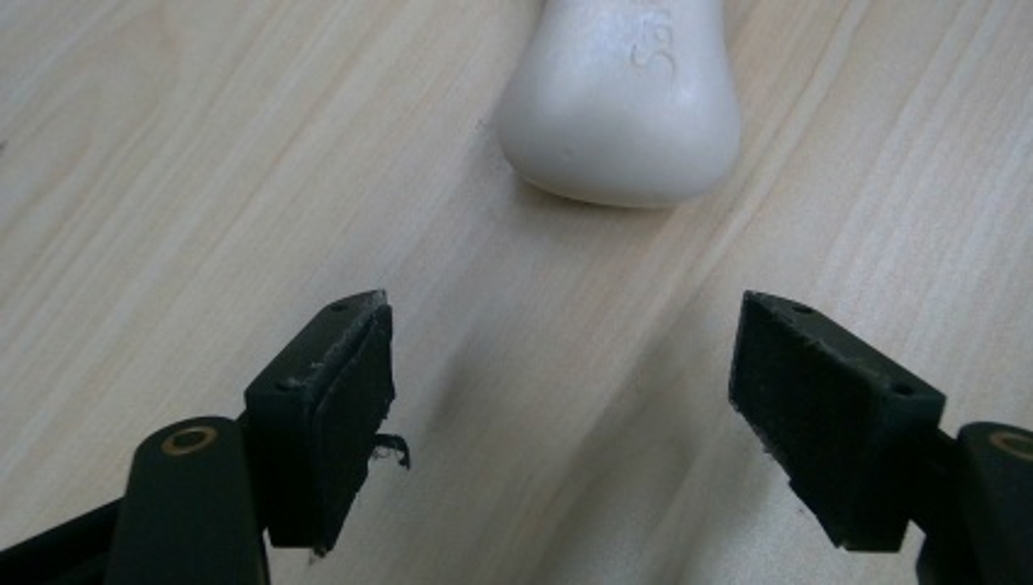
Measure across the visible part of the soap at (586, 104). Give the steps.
Real size ≈ 4.9 cm
Edges: (498, 104), (736, 104)
Size in the image = 736 − 498 = 238 px
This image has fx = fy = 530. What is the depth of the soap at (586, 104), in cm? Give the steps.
Distance = focal length × real size / size in the image = 530 × 4.9 / 238 = 10.9 cm
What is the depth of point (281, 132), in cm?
14.2
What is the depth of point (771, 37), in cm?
13.5
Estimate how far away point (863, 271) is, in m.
0.121
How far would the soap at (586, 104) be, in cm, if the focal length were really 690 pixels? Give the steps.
Distance = focal length × real size / size in the image = 690 × 4.9 / 238 = 14.2 cm
